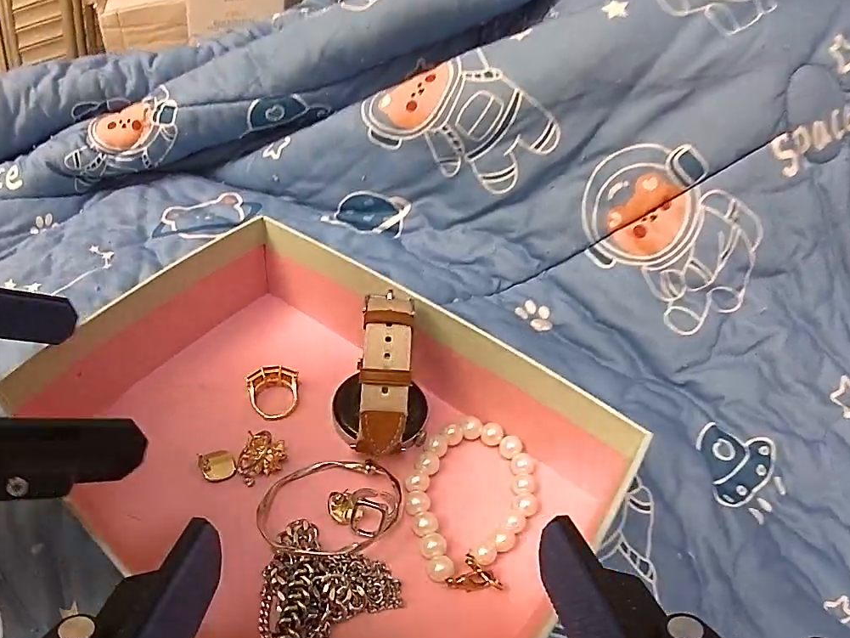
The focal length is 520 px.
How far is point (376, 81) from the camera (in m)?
0.309
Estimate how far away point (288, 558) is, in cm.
17.8
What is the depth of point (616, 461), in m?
0.185
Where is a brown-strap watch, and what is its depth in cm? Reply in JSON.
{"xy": [385, 362], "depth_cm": 17.8}
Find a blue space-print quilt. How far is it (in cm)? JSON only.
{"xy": [706, 186], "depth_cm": 21.7}
